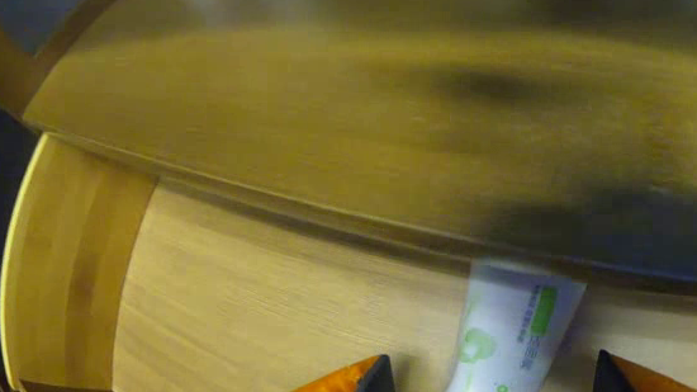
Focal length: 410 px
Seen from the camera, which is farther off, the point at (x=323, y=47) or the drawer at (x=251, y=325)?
drawer at (x=251, y=325)
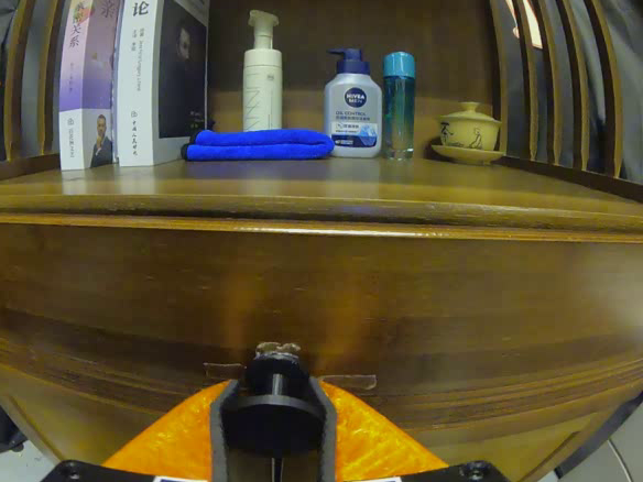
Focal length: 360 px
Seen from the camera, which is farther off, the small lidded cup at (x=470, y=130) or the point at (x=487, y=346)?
small lidded cup at (x=470, y=130)
